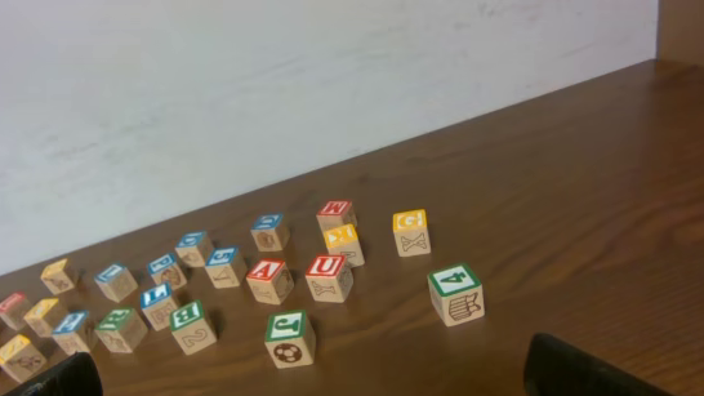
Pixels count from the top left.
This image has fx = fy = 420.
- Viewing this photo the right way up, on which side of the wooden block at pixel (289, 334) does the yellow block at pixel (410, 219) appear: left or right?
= right
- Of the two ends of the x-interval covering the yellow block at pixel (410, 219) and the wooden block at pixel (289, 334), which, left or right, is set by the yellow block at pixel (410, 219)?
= right
